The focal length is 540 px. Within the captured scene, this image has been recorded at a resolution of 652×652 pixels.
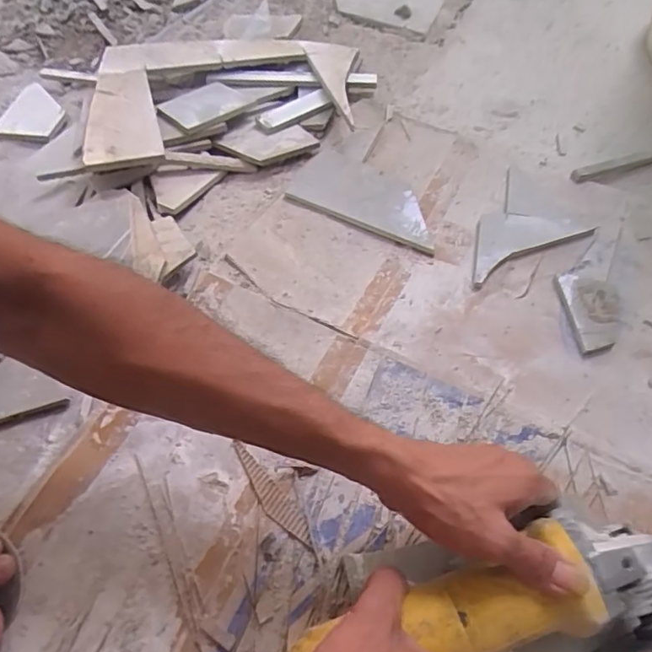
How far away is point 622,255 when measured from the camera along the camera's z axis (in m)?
0.57

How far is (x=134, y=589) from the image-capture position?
414 mm

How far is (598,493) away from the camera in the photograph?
0.44 m

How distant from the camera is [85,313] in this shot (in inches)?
12.12

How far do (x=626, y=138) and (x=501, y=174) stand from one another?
172mm

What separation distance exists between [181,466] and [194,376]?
0.18m

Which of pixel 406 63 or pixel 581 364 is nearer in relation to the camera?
pixel 581 364

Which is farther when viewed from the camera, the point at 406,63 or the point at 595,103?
the point at 406,63

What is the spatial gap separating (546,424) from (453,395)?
8.4 cm

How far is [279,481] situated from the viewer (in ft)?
1.50

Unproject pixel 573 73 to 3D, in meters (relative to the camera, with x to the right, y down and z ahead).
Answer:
(0.351, -0.357, 0.759)

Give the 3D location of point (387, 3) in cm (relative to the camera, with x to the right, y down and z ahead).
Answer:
(10.0, -52.2, 87.5)

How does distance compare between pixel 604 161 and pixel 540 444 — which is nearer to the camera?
pixel 540 444

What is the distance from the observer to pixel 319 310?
0.55 meters

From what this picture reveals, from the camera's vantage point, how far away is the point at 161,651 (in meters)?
0.39

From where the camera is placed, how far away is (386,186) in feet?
2.11

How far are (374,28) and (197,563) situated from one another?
0.80m

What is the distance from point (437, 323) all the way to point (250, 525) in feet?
0.85

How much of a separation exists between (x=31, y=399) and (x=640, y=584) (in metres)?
0.51

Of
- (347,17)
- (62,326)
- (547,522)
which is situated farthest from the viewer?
(347,17)

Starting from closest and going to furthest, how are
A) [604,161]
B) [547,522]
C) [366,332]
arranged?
[547,522] → [366,332] → [604,161]

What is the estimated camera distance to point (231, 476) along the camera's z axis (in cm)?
46.1

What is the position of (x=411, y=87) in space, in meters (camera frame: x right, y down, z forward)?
(0.121, -0.339, 0.765)
